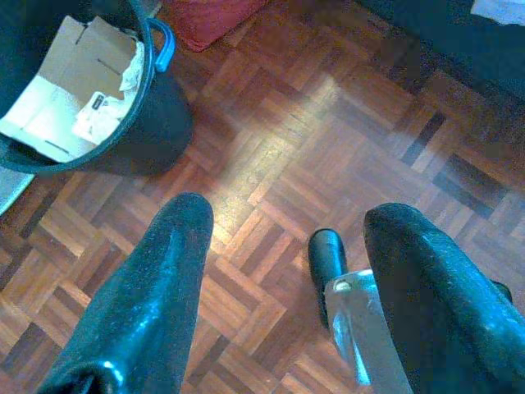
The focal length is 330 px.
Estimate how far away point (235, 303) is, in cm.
66.7
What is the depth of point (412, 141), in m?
0.65
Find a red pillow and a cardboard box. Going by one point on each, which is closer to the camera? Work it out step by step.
Red pillow: at (201, 20), depth ≈ 63.9 cm
Cardboard box: at (86, 61), depth ≈ 53.1 cm
Depths: 53.1 < 63.9
Closer to the camera: cardboard box
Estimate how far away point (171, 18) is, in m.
0.70
